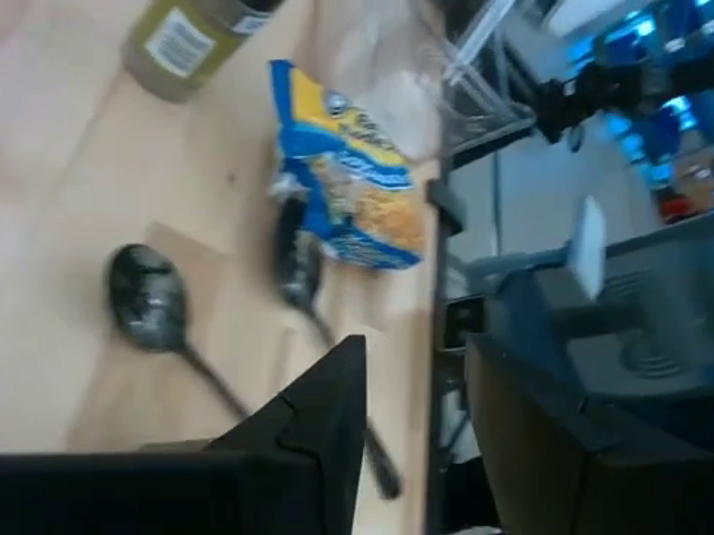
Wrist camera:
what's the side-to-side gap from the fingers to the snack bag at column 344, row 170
3.3 cm left
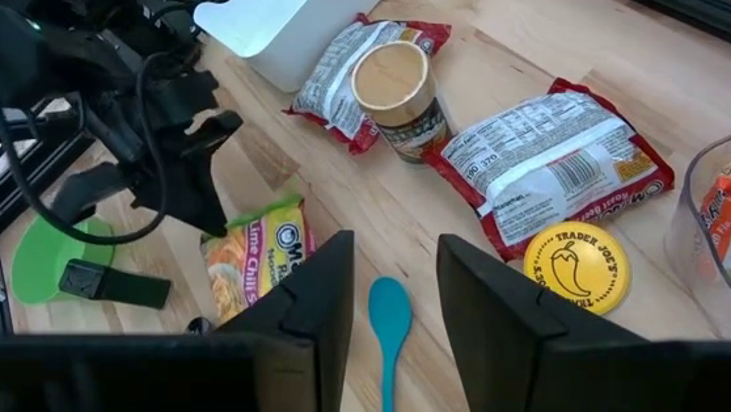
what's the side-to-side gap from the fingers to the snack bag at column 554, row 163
12.5 cm right
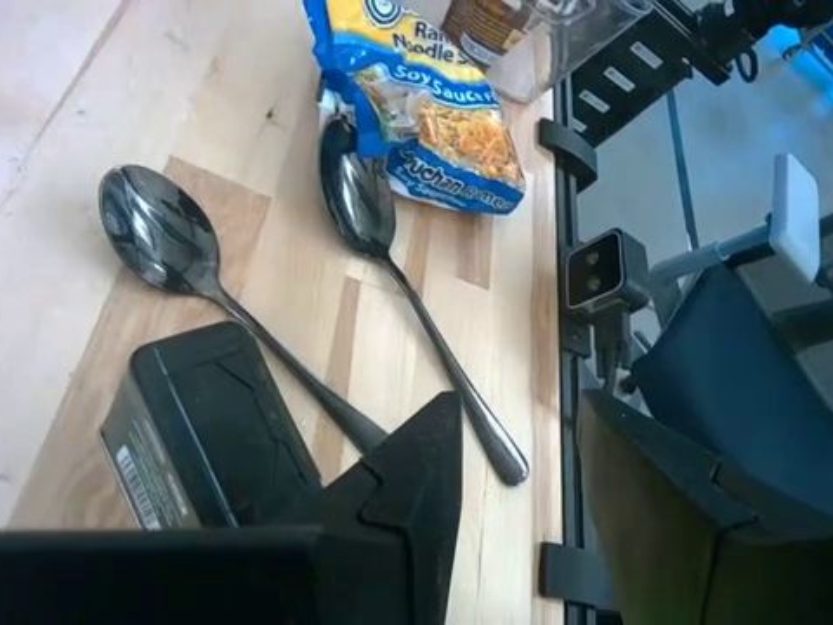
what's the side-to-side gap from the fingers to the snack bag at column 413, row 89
4.5 cm left
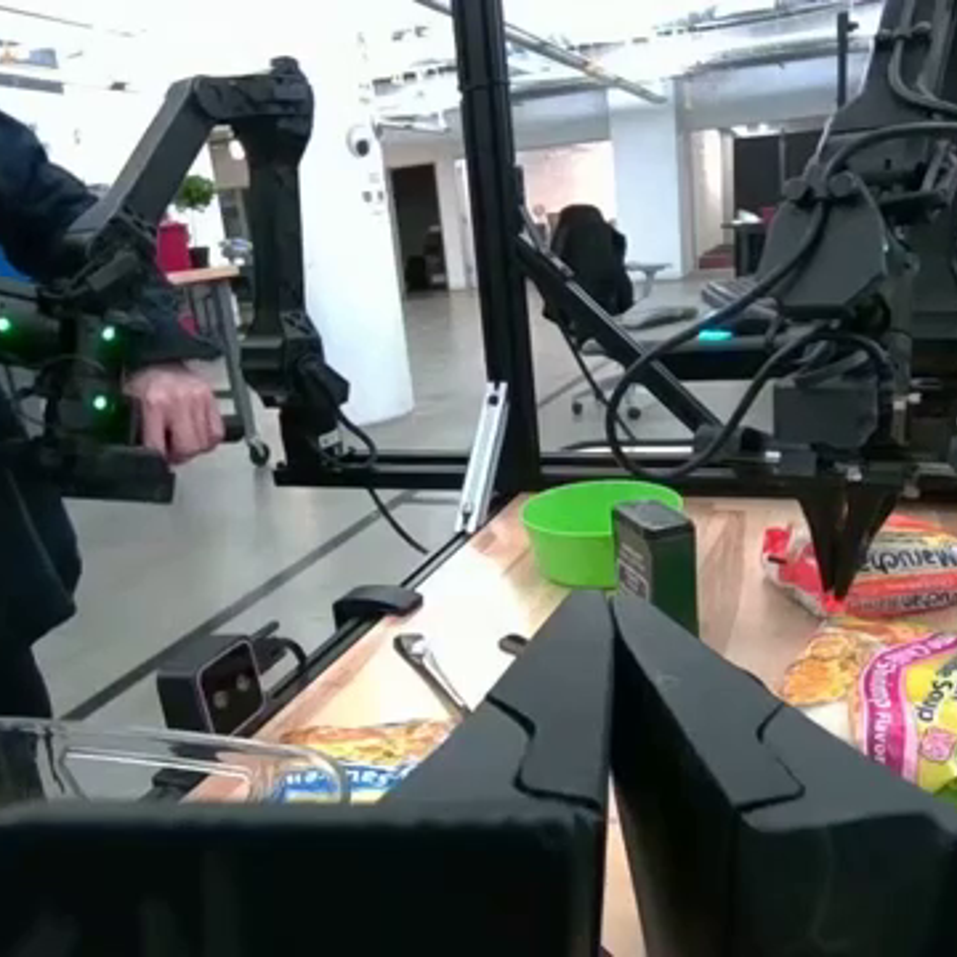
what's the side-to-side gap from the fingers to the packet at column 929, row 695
15.9 cm right
